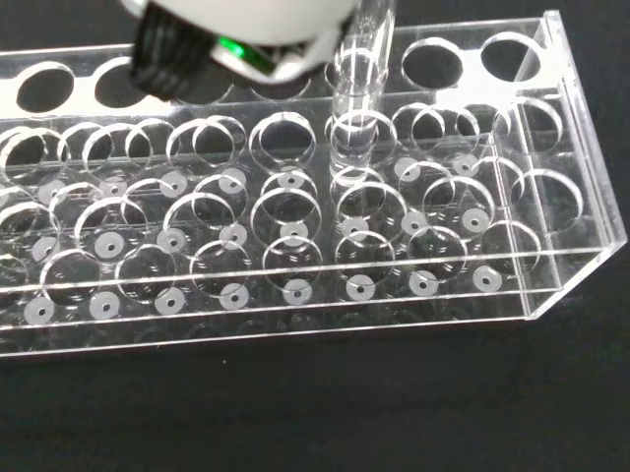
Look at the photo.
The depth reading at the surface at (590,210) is 16.5 centimeters.
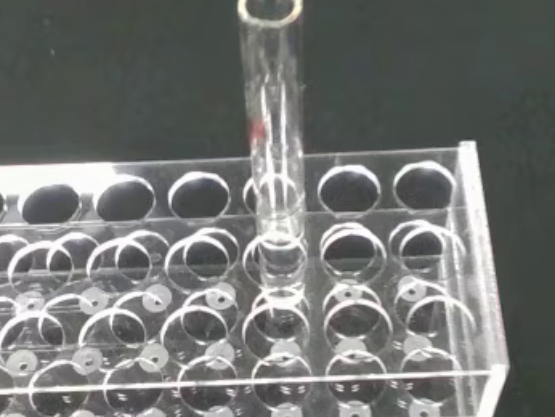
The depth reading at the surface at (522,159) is 40.3 centimeters.
